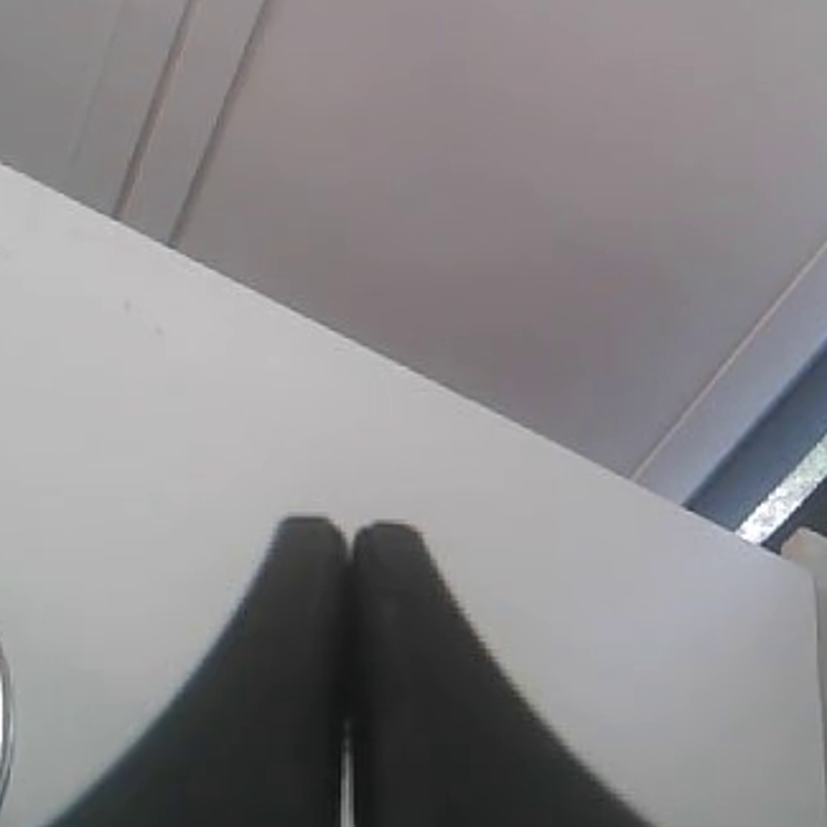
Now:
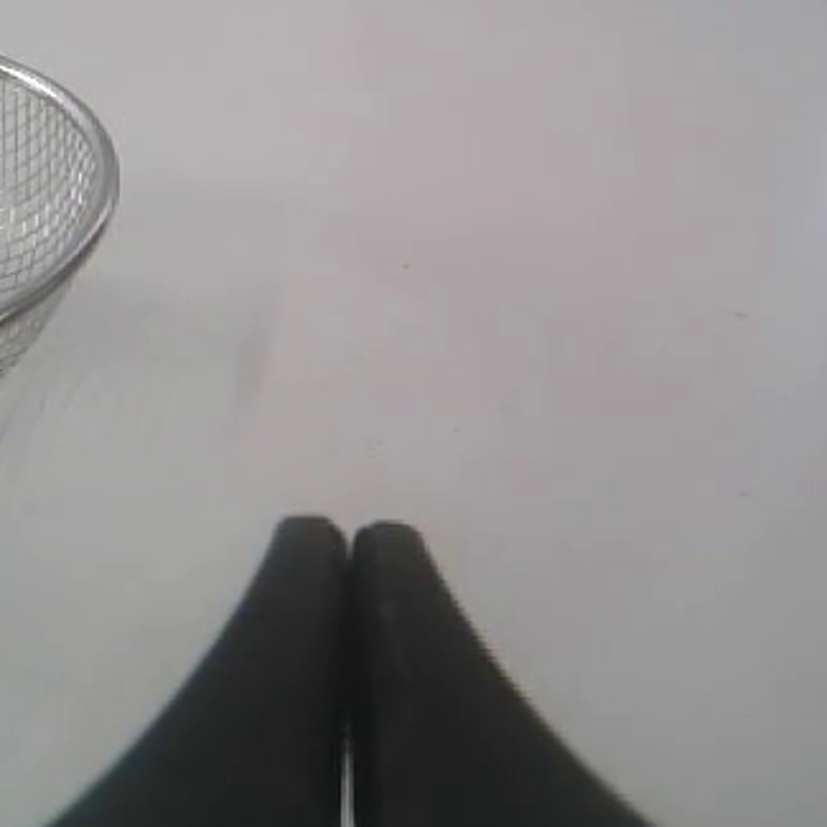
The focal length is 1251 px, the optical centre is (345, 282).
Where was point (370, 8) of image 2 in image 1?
[319, 453]
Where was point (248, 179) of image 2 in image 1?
[141, 669]
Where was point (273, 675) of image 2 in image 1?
on the gripper
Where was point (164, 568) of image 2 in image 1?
out of view
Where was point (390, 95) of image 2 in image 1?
hidden
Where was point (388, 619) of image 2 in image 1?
on the gripper
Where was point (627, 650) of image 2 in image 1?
out of view
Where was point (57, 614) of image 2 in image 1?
out of view
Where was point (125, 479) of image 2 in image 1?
out of view
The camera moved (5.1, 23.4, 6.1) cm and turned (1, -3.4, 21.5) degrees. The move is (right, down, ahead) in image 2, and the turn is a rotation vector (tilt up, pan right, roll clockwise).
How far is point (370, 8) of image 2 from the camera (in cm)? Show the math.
Match in image 1: (319, 453)
Lens distortion: small
With the camera's turn undone = (319, 453) rotated by (-1, 3.4, -21.5) degrees = (460, 459)
Disparity in y = 459 - 8 = 451 px
Pixels from centre = 459 - 282 = 177 px
Depth = (focal length × move down - pixels from centre × move ahead) / disparity = (1251 × 23.4 - 177 × 6.1) / 451 = (29273.4 - 1079.7) / 451 = 28193.7 / 451 = 62.5 cm
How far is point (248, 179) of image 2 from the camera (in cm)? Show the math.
Match in image 1: (141, 669)
Lens distortion: small
With the camera's turn undone = (141, 669) rotated by (-1, 3.4, -21.5) degrees = (374, 725)
Disparity in y = 725 - 179 = 546 px
Pixels from centre = 725 - 282 = 443 px
Depth = (focal length × move down - pixels from centre × move ahead) / disparity = (1251 × 23.4 - 443 × 6.1) / 546 = (29273.4 - 2702.3) / 546 = 26571.1 / 546 = 48.7 cm
